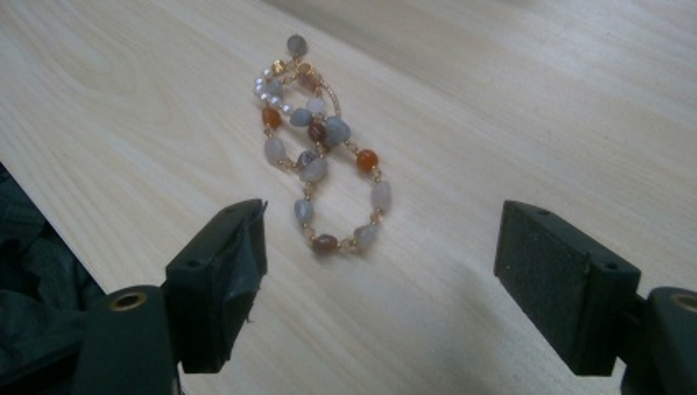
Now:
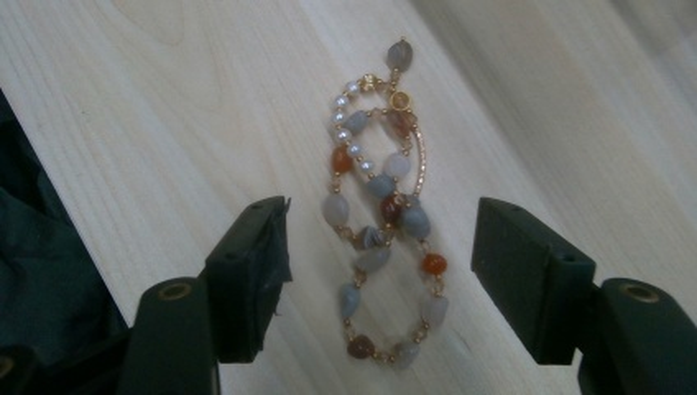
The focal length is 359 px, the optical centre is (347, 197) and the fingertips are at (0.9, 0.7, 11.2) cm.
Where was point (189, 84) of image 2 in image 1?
[145, 112]
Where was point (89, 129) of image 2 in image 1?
[69, 164]
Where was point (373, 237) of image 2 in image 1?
[309, 155]
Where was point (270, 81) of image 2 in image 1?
[204, 90]
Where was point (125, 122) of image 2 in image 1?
[98, 151]
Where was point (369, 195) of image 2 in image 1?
[298, 132]
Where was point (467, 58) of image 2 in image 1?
[347, 33]
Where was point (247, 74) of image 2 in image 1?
[186, 92]
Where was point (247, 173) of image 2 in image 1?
[200, 154]
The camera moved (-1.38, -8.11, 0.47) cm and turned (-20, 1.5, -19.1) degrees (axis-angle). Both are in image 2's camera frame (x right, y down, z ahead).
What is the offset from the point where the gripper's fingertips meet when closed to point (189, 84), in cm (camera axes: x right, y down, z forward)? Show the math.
Same point in image 1: (145, 112)
Lens distortion: small
With the camera's turn undone = (145, 112) rotated by (20, -1.5, 19.1) degrees = (161, -123)
Parallax in y = -123 − 84 = -207 px
Pixels from centre = -123 − 197 = -320 px
Depth = (focal length × move down − pixels from centre × move ahead) ÷ parallax = (359 × (-8.11) − (-320) × 0.47) ÷ (-207) = (-2911.49 − (-150.4)) ÷ (-207) = -2761.09 ÷ (-207) = 13.3 cm
Right of the camera = (x − centre x) × depth ÷ focal length = (189 − 347) × 13.3 ÷ 359 = -5.9 cm
Down from the camera = (y − centre y) × depth ÷ focal length = (84 − 197) × 13.3 ÷ 359 = -4.2 cm
Offset = (right, down, depth) − fingertips = (-5.9, -4.2, 13.3) − (0.9, 0.7, 11.2) = (-6.8, -4.9, 2.1) cm
Between the fingers? no
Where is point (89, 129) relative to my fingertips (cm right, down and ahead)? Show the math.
Same point in image 1: (69, 164)
Lens distortion: small
With the camera's turn undone = (69, 164) rotated by (20, -1.5, 19.1) degrees = (63, -86)
Parallax in y = -86 − 129 = -215 px
Pixels from centre = -86 − 197 = -283 px
Depth = (focal length × move down − pixels from centre × move ahead) ÷ parallax = (359 × (-8.11) − (-283) × 0.47) ÷ (-215) = (-2911.49 − (-133.01)) ÷ (-215) = -2778.48 ÷ (-215) = 12.9 cm
Right of the camera = (x − centre x) × depth ÷ focal length = (89 − 347) × 12.9 ÷ 359 = -9.3 cm
Down from the camera = (y − centre y) × depth ÷ focal length = (129 − 197) × 12.9 ÷ 359 = -2.4 cm
Offset = (right, down, depth) − fingertips = (-9.3, -2.4, 12.9) − (0.9, 0.7, 11.2) = (-10.2, -3.1, 1.7) cm
Between the fingers? no
